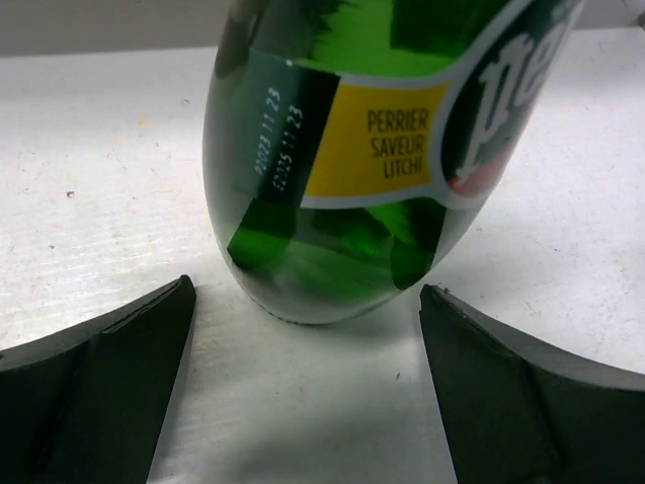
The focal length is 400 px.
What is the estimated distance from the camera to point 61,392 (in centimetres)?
7.6

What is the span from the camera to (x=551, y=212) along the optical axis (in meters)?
0.19

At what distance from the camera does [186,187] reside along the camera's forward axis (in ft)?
0.55

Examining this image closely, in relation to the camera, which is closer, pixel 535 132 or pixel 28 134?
pixel 28 134

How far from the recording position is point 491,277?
0.570 ft

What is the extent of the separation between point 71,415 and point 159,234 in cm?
8.9

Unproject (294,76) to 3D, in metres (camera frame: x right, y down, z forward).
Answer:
(-0.005, -0.028, 0.066)

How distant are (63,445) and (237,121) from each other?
7.2 centimetres

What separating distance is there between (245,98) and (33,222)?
0.415 ft

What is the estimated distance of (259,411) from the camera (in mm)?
141

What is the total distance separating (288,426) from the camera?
0.14 meters

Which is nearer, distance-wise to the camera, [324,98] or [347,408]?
[324,98]

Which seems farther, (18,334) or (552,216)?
(552,216)

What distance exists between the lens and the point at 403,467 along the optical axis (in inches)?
5.58

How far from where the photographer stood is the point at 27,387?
2.67 inches

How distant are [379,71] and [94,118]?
0.508 ft

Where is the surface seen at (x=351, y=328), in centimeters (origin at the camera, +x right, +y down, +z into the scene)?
(1.2, 3.4, 15.6)
